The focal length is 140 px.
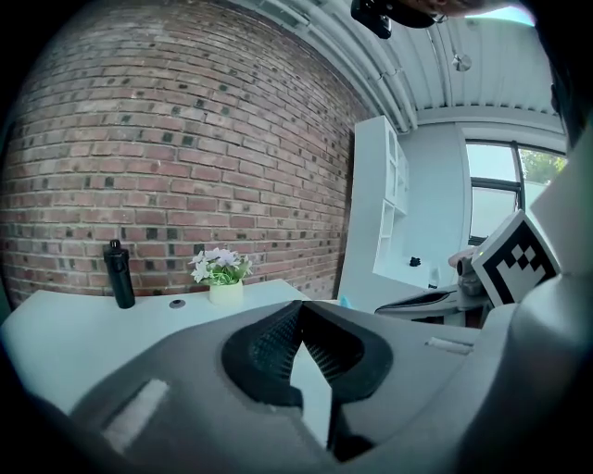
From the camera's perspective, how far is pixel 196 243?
46.1 cm

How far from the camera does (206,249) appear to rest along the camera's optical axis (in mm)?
487

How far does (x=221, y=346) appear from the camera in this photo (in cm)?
4.7

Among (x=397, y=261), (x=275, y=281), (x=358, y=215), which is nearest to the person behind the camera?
(x=275, y=281)

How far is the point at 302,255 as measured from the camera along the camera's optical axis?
2.723 feet

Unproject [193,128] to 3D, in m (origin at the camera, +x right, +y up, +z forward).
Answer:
(-0.391, 0.395, 0.369)

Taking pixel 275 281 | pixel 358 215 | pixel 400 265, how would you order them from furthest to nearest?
pixel 400 265
pixel 358 215
pixel 275 281

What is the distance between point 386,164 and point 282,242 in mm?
834

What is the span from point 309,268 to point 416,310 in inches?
31.52

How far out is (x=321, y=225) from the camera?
895 mm

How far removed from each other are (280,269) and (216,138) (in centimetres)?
68.0

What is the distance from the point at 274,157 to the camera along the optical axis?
24.11 inches

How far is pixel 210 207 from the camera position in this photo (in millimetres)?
478

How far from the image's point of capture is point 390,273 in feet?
2.726

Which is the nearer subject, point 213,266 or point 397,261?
point 213,266

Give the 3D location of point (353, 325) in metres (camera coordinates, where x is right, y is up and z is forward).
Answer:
(0.030, -0.051, 0.066)

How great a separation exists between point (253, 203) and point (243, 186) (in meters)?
0.084

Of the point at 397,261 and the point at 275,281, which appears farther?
the point at 397,261

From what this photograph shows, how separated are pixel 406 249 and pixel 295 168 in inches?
65.56

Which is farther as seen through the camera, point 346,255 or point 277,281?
point 346,255

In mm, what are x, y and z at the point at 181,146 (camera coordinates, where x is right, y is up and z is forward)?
(-420, 314, 362)

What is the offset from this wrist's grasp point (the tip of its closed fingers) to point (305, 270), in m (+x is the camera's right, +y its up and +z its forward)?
(0.036, -0.179, 0.753)

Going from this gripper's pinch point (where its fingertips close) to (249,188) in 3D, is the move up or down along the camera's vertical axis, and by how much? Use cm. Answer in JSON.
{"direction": "up", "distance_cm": 25.1}

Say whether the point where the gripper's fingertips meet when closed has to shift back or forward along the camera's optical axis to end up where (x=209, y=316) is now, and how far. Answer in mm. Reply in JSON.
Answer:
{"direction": "forward", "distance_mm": 240}

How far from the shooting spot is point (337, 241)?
104.6cm

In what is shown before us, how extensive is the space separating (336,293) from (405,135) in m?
2.323

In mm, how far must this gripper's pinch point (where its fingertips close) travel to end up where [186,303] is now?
506
